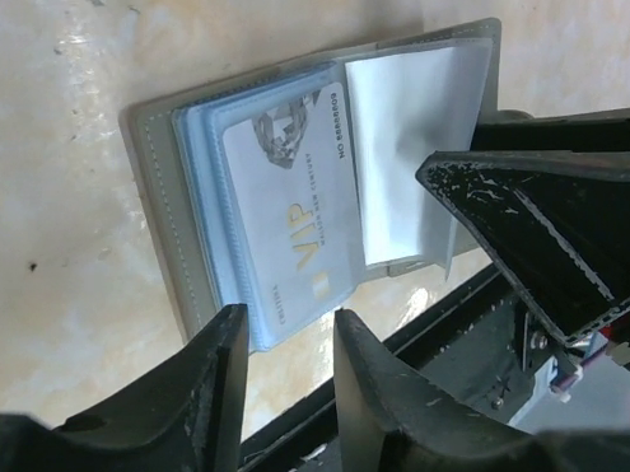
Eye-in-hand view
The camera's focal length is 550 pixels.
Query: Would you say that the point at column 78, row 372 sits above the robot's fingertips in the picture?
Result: no
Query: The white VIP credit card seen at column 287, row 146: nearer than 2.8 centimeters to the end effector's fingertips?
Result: no
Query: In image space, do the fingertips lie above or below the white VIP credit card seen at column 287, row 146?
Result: below
